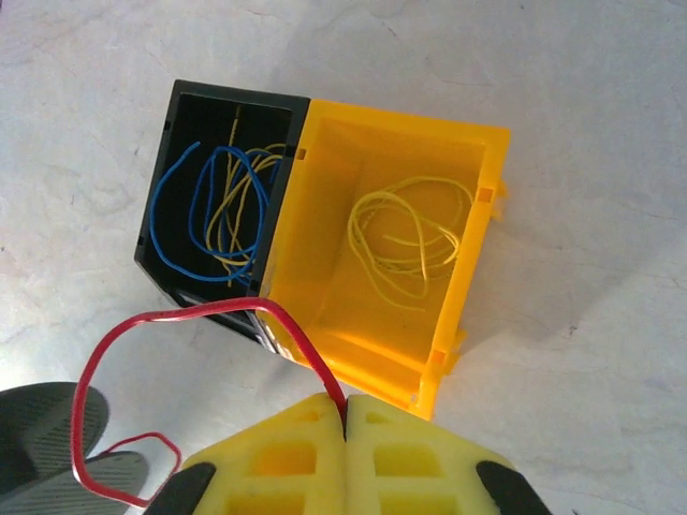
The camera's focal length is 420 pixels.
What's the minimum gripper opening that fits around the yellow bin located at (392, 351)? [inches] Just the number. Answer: 4.8
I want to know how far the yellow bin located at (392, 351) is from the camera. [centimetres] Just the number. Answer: 30.3
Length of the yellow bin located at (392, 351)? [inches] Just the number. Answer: 6.9
